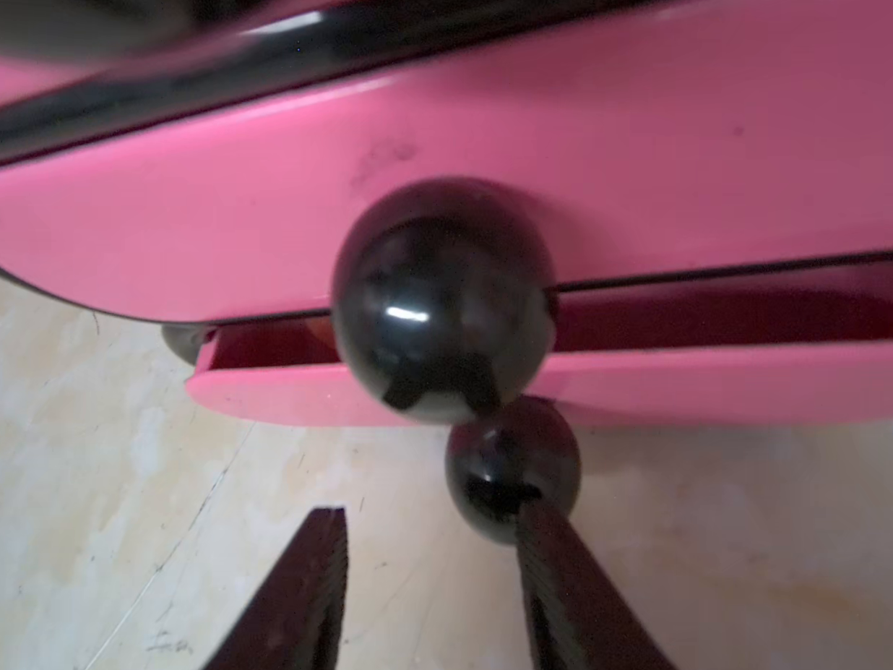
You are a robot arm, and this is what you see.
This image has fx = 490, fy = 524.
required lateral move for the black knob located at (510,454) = right
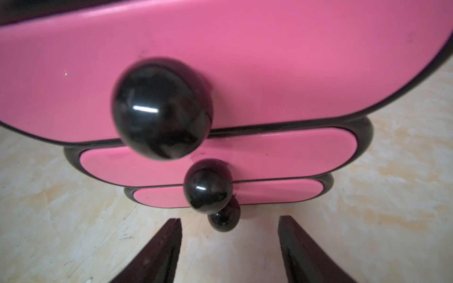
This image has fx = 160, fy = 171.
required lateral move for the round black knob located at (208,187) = left
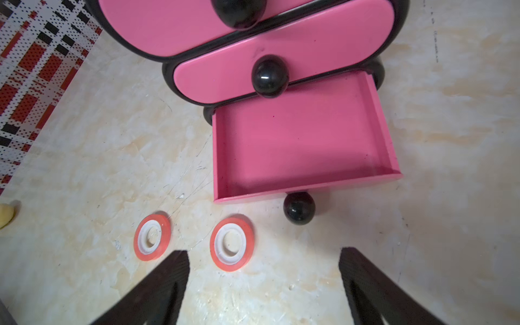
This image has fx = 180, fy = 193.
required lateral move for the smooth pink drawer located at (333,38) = right
